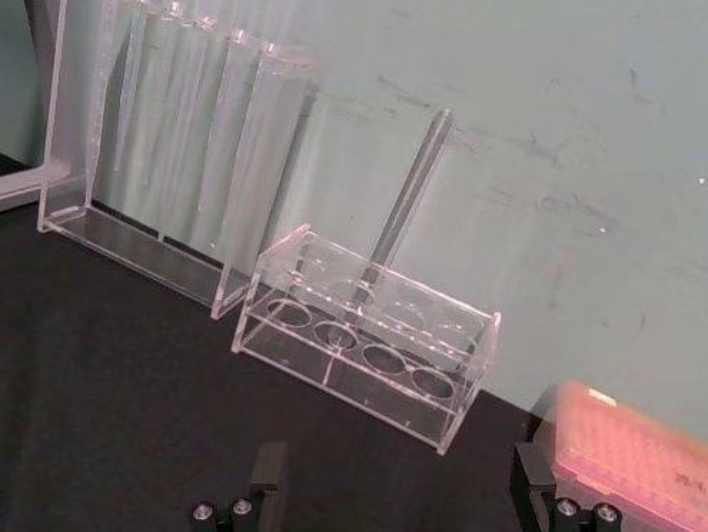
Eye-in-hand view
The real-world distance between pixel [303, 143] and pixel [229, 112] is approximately 6.2 cm.
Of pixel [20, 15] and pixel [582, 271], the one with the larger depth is pixel [20, 15].
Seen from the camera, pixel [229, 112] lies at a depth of 42.6 cm.
